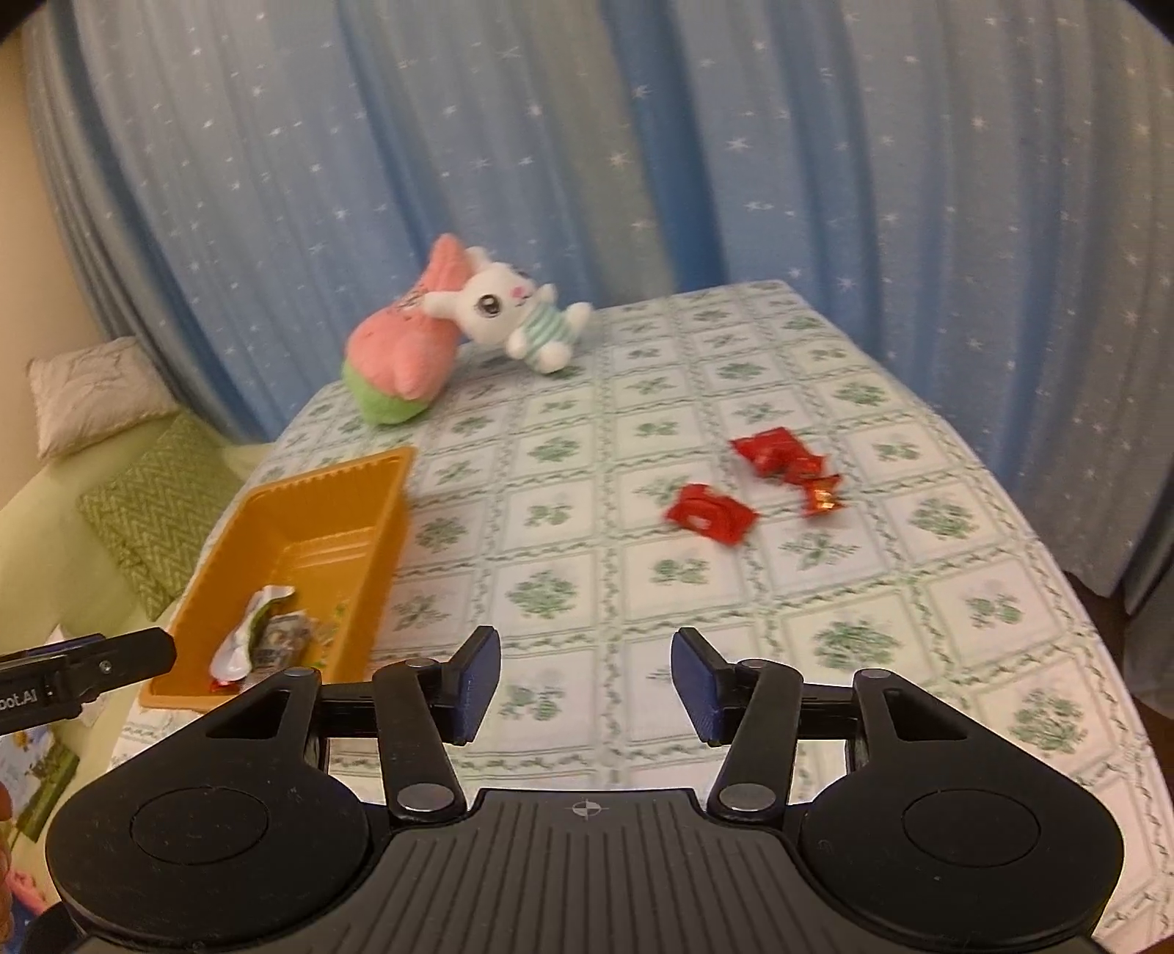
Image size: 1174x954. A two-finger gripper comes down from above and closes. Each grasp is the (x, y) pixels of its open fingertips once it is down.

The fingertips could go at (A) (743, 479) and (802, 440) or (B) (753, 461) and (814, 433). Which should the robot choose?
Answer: A

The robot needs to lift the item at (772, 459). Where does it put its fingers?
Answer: [[748, 485], [812, 443]]

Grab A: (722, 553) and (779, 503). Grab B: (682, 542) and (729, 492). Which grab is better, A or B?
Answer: B

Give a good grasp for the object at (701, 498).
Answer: [[688, 547], [728, 489]]

